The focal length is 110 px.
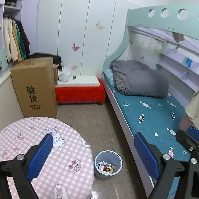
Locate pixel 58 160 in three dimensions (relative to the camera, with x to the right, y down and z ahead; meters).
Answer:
(-0.175, 0.265, 0.398)

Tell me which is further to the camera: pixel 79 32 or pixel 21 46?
pixel 79 32

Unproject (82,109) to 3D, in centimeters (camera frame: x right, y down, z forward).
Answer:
(-26.5, 16.6, 173.2)

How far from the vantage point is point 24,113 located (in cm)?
120.3

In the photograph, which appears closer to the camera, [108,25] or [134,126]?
[134,126]

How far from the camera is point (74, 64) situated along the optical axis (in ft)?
5.659

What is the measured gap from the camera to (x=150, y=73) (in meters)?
1.465

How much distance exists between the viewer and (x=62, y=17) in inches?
47.28

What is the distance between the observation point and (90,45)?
1592mm

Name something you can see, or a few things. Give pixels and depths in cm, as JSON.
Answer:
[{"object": "bin", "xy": [108, 164], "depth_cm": 97.7}]

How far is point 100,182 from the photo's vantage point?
2.864ft

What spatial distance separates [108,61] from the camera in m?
1.788

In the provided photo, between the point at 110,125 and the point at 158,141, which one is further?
the point at 110,125

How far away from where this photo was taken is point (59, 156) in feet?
1.355

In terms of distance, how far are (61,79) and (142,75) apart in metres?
1.182

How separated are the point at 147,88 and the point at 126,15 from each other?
4.071 feet

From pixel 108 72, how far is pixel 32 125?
149.9 centimetres

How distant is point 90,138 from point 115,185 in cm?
67.3
